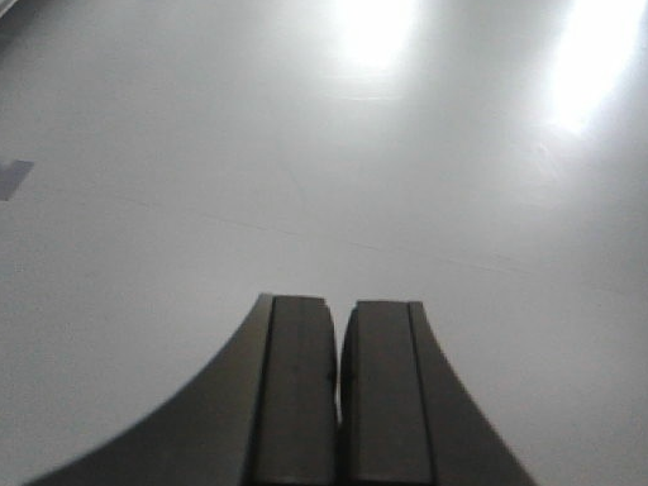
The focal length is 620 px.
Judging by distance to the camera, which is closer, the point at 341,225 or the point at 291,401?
the point at 291,401

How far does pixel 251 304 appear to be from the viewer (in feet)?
4.31

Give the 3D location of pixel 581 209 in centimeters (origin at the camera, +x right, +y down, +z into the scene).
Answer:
(65.6, -8.6, 160.0)

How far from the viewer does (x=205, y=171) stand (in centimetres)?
157.5

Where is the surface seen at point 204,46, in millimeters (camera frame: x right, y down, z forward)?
(-380, -626, 1957)

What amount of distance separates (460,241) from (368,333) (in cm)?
142.5

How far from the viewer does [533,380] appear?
1266 mm

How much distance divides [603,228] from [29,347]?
1314 millimetres

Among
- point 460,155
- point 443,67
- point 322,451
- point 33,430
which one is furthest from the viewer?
point 443,67

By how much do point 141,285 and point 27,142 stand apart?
55.6 cm

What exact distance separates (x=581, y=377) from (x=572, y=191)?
0.56 m

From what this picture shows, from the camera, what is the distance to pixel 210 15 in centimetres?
208.4

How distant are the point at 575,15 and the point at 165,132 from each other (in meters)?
1.59

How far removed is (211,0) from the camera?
2148 mm

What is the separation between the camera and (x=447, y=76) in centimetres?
195.7

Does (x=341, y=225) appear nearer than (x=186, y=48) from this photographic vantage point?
Yes

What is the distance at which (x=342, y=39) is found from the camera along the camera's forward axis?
6.686 ft

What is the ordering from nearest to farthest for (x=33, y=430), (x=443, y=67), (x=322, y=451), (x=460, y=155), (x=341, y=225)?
(x=322, y=451)
(x=33, y=430)
(x=341, y=225)
(x=460, y=155)
(x=443, y=67)

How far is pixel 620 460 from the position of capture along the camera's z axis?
1166 mm

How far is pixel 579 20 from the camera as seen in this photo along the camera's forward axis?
88.74 inches

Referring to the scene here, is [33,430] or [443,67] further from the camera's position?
[443,67]

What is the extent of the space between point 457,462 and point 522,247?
148.6cm

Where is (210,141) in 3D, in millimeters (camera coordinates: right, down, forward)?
(-302, -272, 1654)
